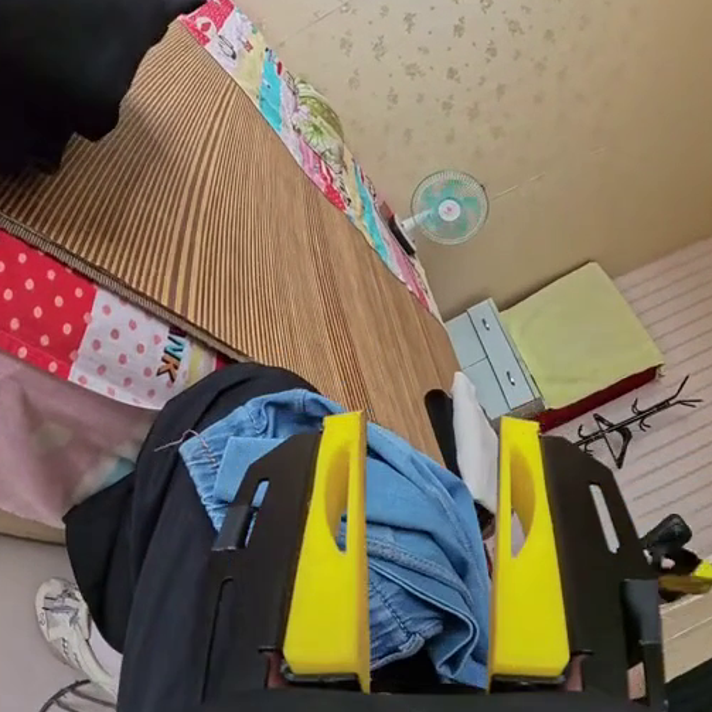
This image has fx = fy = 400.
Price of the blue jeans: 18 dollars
The small fan at (446, 207) and the light blue jeans at (418, 540): which of them is farther from the lens?
=> the small fan
How far is the spot at (487, 385) from me, looking through this camera?
=> 2.80 m
Say whether the bamboo mat at (220, 214) sits closer to the lens than the spot at (435, 215) does.
=> yes
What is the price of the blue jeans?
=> 18 dollars.
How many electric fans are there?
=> There is one electric fan.
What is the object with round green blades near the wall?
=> It is an electric fan.
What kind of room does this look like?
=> A bedroom.
